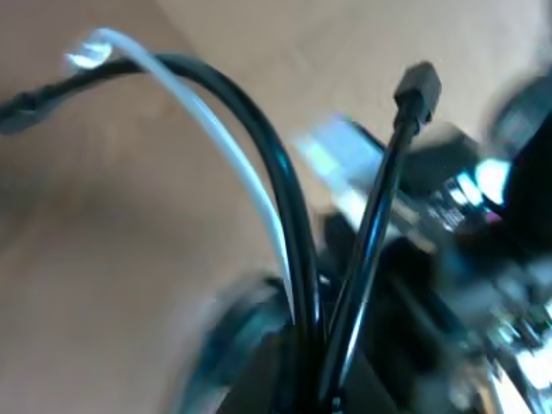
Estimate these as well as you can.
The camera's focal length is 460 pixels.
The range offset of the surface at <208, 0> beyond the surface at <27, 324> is 41 centimeters.
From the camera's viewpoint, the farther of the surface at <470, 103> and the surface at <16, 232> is the surface at <470, 103>.
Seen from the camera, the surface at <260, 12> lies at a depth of 75 centimeters.
